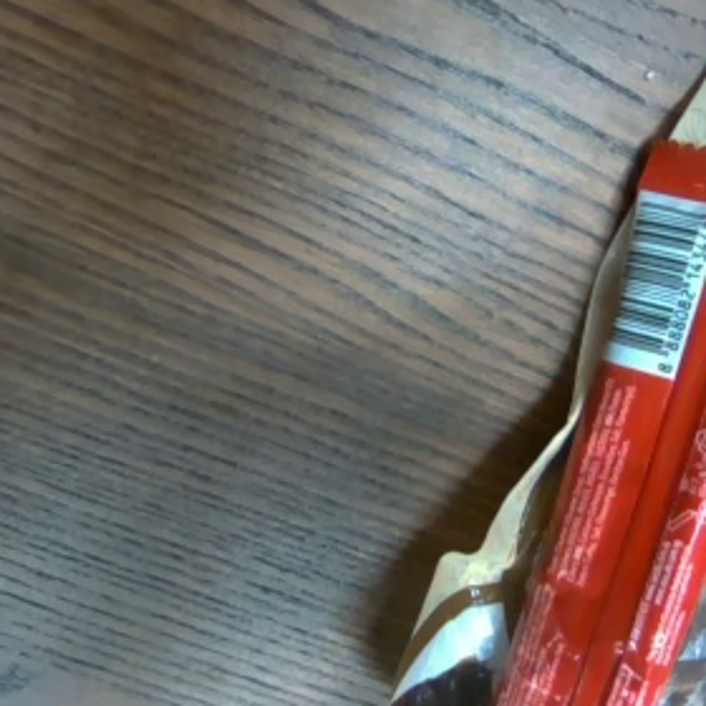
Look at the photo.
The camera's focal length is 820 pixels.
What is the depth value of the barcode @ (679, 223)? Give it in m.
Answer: 0.149 m, roughly.
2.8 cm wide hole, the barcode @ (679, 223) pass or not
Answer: Yep
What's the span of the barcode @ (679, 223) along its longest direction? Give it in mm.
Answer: Somewhere around 32 mm.
